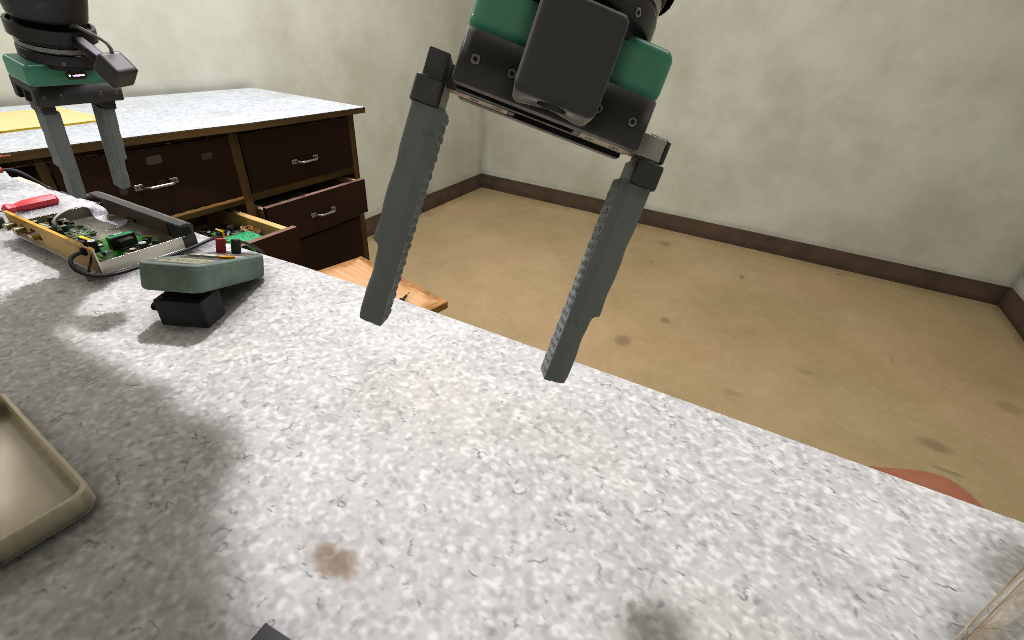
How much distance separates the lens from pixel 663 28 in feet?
8.099

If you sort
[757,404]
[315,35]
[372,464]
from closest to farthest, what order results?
1. [372,464]
2. [757,404]
3. [315,35]

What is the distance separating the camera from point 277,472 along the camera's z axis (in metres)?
0.339

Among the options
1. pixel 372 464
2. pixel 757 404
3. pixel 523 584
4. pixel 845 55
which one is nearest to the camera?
pixel 523 584

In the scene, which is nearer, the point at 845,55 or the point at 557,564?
the point at 557,564

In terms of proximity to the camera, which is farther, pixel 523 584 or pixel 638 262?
pixel 638 262

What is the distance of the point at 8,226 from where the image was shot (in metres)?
0.607

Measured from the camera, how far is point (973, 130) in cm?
208.1

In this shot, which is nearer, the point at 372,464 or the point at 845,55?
the point at 372,464

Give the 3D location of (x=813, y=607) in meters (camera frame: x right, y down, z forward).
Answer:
(0.183, 0.174, 0.280)

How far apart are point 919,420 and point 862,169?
1404 mm

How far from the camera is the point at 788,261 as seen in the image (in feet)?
8.588

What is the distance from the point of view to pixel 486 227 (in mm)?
2778

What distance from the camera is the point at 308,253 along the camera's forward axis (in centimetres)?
157.8

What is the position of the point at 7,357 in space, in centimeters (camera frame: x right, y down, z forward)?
(-46.5, 3.5, 42.7)

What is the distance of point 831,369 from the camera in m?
1.766

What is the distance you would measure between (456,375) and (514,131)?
3.005 meters

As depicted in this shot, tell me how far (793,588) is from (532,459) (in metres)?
0.185

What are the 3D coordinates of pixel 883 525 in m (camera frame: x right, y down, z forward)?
(0.266, 0.147, 0.331)

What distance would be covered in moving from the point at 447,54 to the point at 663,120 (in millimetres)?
2835

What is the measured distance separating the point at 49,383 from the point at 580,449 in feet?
1.510

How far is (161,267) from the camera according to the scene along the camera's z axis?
17.79 inches

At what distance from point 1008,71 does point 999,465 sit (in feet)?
5.589
